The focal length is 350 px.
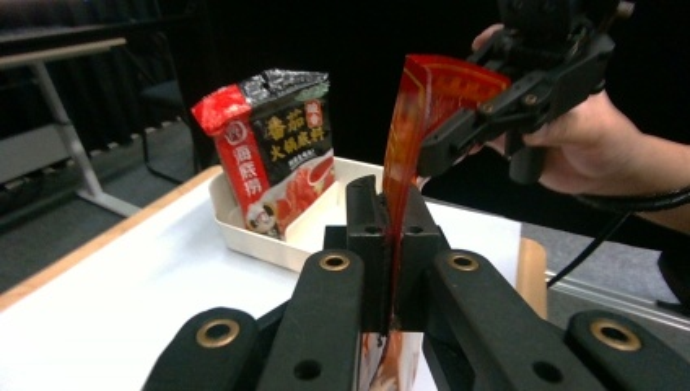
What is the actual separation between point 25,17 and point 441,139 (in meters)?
2.274

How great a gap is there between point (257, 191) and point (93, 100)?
2183 mm

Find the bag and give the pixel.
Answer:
(399, 186)

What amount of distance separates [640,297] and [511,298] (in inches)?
60.65

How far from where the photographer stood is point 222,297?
0.396 metres

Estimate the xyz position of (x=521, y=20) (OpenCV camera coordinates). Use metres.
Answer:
(0.108, -0.107, 0.215)

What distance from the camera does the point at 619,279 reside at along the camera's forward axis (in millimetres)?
1271

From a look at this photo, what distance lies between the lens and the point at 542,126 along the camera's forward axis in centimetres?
20.7

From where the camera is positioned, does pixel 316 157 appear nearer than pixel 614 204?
No

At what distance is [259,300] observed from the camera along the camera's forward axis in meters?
0.391

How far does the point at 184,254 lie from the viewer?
1.493 ft

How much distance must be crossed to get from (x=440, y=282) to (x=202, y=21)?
4.733 ft

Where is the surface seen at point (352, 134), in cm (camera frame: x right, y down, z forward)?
(2.0, -18.1, 104.4)

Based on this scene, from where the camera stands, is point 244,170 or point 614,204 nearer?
point 614,204

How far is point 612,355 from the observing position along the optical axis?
0.049 metres

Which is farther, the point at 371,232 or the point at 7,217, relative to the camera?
the point at 7,217

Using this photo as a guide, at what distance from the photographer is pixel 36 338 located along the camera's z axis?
353mm

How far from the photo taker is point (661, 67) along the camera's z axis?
1.956ft
